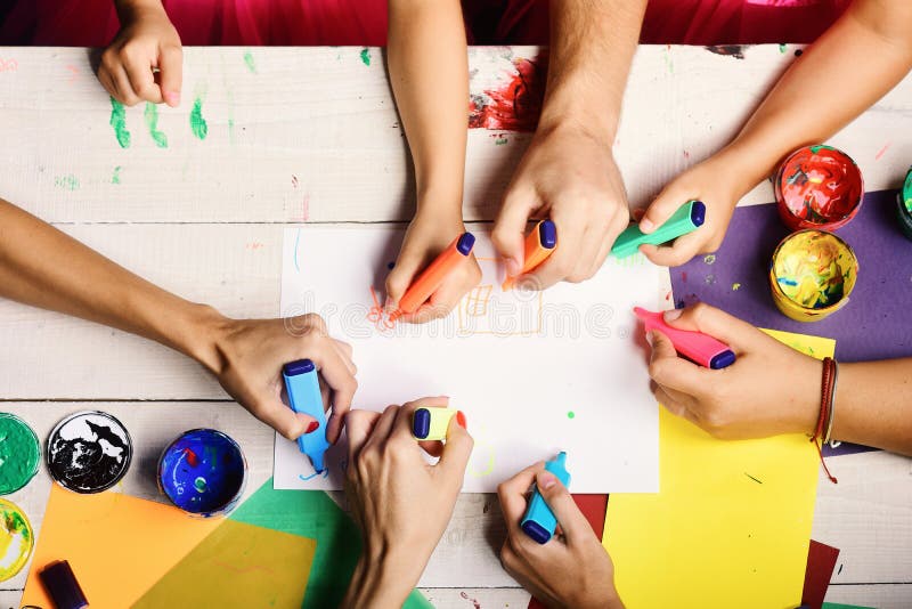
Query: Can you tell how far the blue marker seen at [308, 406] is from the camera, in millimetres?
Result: ~697 mm
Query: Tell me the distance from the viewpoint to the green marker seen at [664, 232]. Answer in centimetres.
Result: ~70 cm
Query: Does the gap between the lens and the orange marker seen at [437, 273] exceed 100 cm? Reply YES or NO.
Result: NO
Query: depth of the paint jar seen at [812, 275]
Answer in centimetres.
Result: ~73 cm
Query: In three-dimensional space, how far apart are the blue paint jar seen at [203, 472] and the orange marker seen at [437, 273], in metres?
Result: ~0.24 m
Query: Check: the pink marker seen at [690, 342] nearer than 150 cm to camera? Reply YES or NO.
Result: YES
